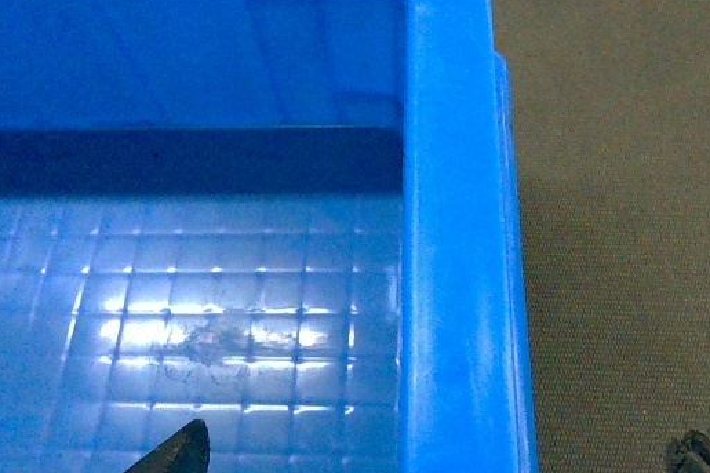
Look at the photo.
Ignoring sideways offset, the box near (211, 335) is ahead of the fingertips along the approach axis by one hundred thirty-four millimetres.
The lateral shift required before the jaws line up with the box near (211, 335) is ninety-one millimetres left.
